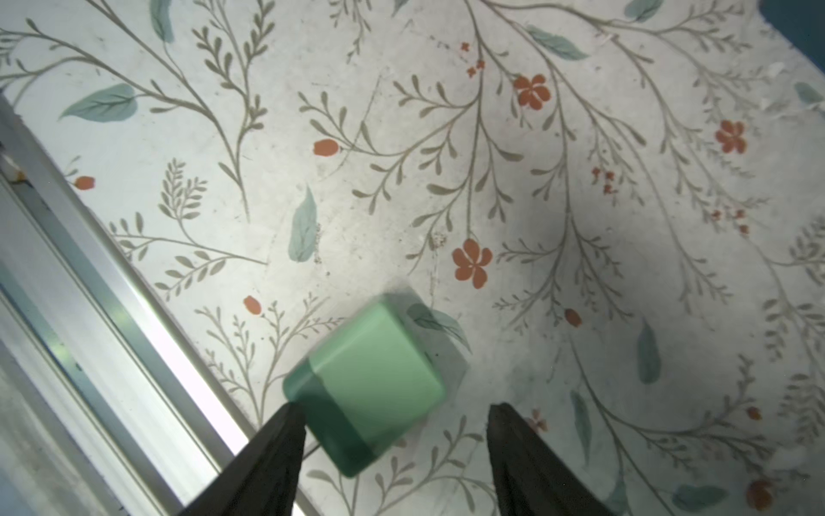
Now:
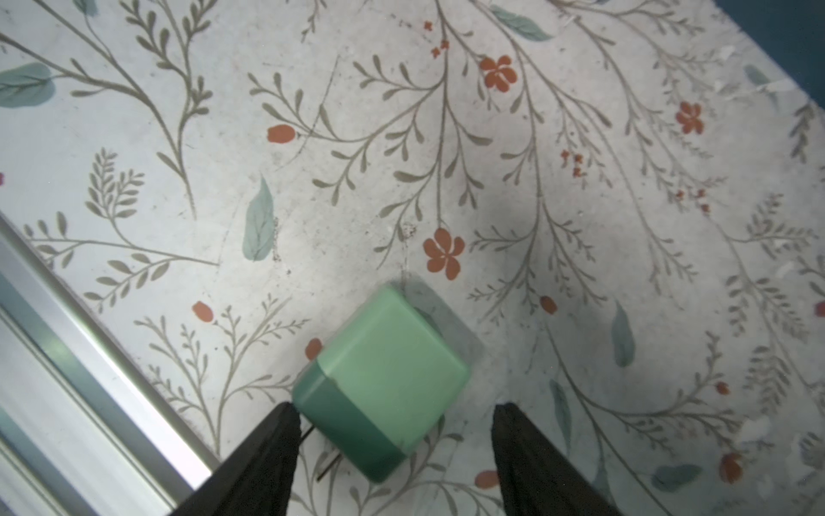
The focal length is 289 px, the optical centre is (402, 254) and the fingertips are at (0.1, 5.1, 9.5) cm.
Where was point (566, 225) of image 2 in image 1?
[594, 240]
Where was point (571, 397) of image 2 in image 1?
[592, 409]
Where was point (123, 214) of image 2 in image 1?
[189, 216]
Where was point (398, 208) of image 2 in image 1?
[430, 219]
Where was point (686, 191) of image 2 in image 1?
[724, 211]
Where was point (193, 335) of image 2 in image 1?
[243, 325]
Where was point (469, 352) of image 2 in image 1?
[492, 358]
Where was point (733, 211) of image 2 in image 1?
[775, 233]
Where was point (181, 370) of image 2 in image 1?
[232, 356]
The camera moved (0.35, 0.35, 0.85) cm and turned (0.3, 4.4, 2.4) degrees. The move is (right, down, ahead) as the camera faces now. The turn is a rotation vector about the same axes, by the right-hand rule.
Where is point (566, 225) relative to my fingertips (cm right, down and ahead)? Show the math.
Match in image 1: (594, 240)
Lens distortion: small
Corrected for the turn = (594, 240) rotated by (-0.3, -4.4, -2.4) degrees = (563, 235)
Shift in y = 235 - 225 = 10 px
Pixels from centre = 235 - 254 = -19 px
Depth = (focal length * move down - pixels from centre * move ahead) / shift = (289 * 0.35 - (-19) * 0.85) / 10 = (101.15 - (-16.15)) / 10 = 117.3 / 10 = 11.7 cm
Right of the camera = (x - centre x) * depth / focal length = (566 - 402) * 11.7 / 289 = 6.6 cm
Down from the camera = (y - centre y) * depth / focal length = (225 - 254) * 11.7 / 289 = -1.2 cm
Offset = (right, down, depth) - fingertips = (6.6, -1.2, 11.7) - (0.1, 5.1, 9.5) = (6.5, -6.3, 2.2) cm
Would the fingertips close on that exact spot? no
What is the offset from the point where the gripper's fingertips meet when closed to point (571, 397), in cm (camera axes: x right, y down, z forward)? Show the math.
Match in image 1: (592, 409)
Lens distortion: small
Corrected for the turn = (592, 409) rotated by (-0.3, -4.4, -2.4) degrees = (568, 396)
Shift in x = 568 - 571 = -3 px, too small to triangulate
Depth by eye: about 12.1 cm
Right of the camera: about 7.1 cm
Down from the camera: about 5.6 cm
Offset = (right, down, depth) - fingertips = (7.1, 5.6, 12.1) - (0.1, 5.1, 9.5) = (7.0, 0.5, 2.6) cm
Would the fingertips close on that exact spot? no
